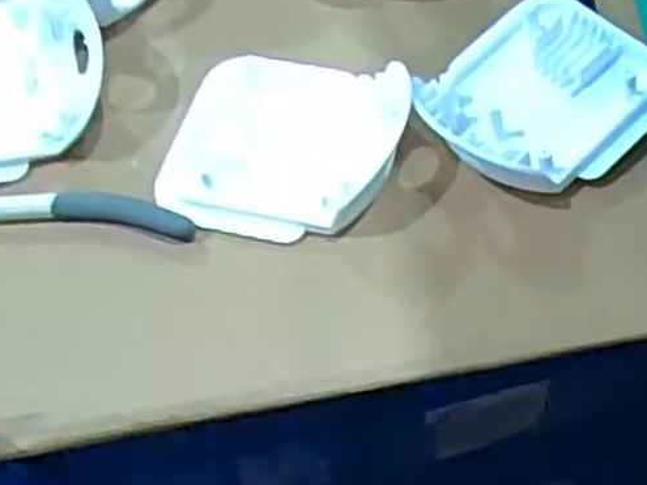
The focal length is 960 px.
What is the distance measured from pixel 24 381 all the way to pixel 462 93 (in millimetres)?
210

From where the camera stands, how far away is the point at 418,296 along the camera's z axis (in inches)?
14.66

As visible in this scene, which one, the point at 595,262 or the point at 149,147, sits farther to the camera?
the point at 149,147

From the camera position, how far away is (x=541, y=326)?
1.225 feet

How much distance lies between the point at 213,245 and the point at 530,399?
0.862 ft

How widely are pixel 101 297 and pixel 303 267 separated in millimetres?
80

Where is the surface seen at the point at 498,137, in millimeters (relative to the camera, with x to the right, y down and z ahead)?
(73, -44, 395)

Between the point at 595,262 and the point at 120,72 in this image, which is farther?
the point at 120,72

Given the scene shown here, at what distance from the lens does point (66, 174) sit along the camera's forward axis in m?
0.426

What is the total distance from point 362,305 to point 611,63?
0.488ft

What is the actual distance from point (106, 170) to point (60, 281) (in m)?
0.054

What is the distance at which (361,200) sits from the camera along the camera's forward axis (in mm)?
379

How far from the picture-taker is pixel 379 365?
1.201ft

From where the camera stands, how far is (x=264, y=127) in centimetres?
41.8

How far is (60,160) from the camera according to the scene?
43.2 centimetres

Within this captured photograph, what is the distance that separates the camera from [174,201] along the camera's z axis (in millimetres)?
406

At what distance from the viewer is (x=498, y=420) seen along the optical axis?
59.1cm

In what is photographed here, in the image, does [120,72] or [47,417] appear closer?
[47,417]

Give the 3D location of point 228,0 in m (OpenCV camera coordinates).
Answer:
(-0.044, -0.115, 0.466)

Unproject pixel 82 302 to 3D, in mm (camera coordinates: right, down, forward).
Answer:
(-93, 24, 395)

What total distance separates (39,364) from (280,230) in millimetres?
104
